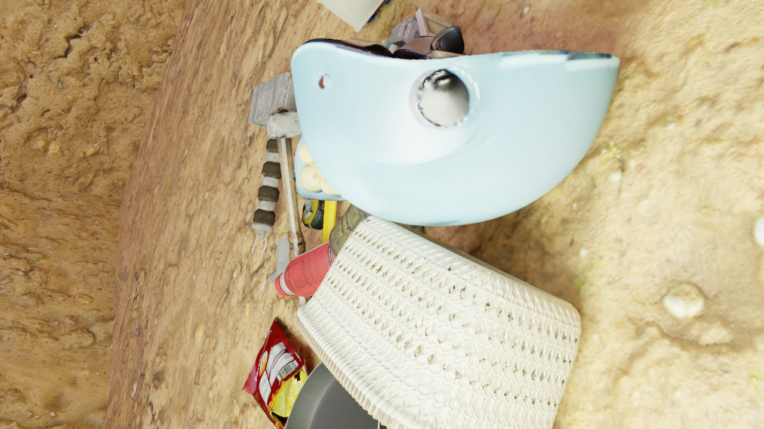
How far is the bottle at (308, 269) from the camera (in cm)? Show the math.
Opposite edges: (329, 242), (283, 295)
True span ≈ 9.8 cm
Apparent span = √((329 - 283)² + (295 - 242)²) = 70 px
Focal length ≈ 550 px
Distance from the camera = focal length × true span / apparent span = 550 × 9.8 / 70 = 77.0 cm
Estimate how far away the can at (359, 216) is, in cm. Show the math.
Opposite edges: (329, 251), (423, 226)
True span ≈ 11.6 cm
Apparent span = √((423 - 329)² + (251 - 226)²) = 97 px
Distance from the camera = focal length × true span / apparent span = 550 × 11.6 / 97 = 65.8 cm
